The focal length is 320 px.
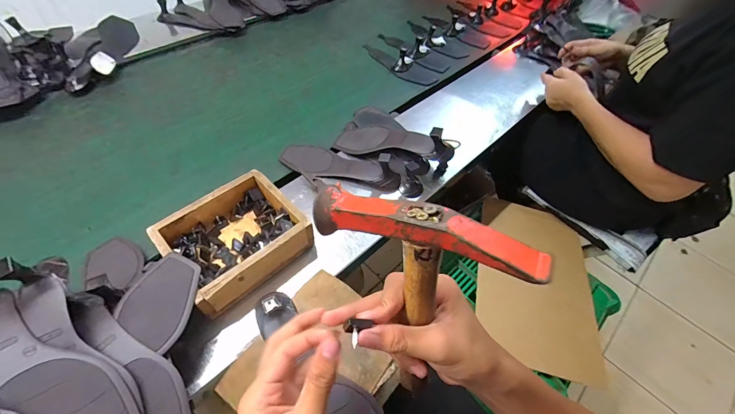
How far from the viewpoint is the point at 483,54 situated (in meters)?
0.98

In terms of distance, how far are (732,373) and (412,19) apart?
5.877 ft

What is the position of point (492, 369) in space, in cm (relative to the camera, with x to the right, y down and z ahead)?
(9.9, 13.0, 25.8)

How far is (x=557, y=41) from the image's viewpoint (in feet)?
2.94

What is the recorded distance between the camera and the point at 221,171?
0.63m

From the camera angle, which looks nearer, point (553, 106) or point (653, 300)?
point (553, 106)

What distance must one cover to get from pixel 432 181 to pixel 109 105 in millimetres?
720

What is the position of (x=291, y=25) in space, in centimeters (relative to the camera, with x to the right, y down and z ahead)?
(-22.8, -54.3, 97.1)

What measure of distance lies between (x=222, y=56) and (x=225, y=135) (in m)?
0.29

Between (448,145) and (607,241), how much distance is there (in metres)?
0.52

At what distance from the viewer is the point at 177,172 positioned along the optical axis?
0.62 meters

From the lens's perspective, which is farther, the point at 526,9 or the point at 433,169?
the point at 526,9

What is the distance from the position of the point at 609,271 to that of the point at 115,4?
2.39m

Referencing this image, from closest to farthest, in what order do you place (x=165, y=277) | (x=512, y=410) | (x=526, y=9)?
(x=512, y=410), (x=165, y=277), (x=526, y=9)

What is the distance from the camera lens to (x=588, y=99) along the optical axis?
672 mm

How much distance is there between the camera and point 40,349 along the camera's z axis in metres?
0.32

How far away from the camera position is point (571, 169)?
85.4 cm

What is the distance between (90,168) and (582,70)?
1067 mm

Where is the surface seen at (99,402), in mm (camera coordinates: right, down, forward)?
(-258, 188, 312)

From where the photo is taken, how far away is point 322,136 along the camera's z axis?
703 millimetres

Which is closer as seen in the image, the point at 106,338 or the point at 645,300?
the point at 106,338

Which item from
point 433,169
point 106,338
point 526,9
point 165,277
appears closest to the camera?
point 106,338

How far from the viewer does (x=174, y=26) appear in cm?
95.4
